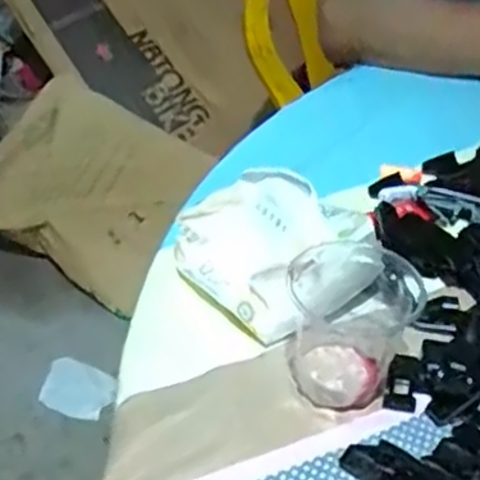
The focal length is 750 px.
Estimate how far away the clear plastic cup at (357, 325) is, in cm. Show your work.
Edges: (354, 240), (354, 409)
True size ≈ 9.8 cm
Apparent size = 409 - 240 = 169 px
Depth = focal length × true size / apparent size = 750 × 9.8 / 169 = 43.5 cm
